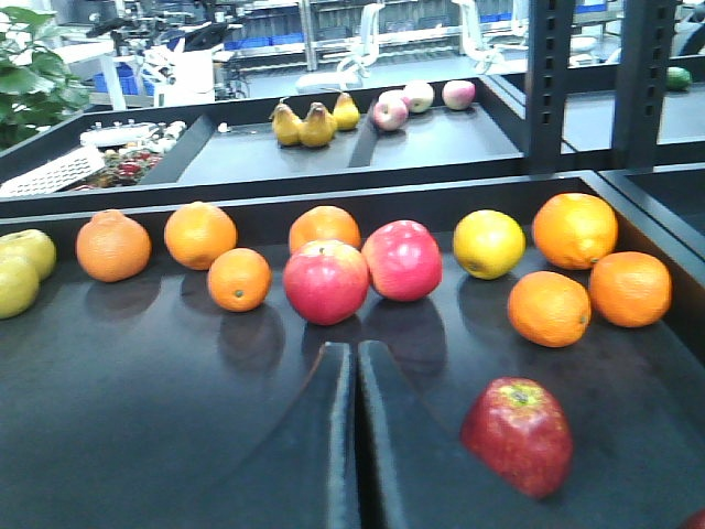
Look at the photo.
> How far does the arm still need to advance before the fingertips are even with the red apple near (514, 424)?
~19.1 cm
> sideways + vertical offset from gripper axis to the red apple near (514, 424)
right 10.9 cm, down 16.6 cm
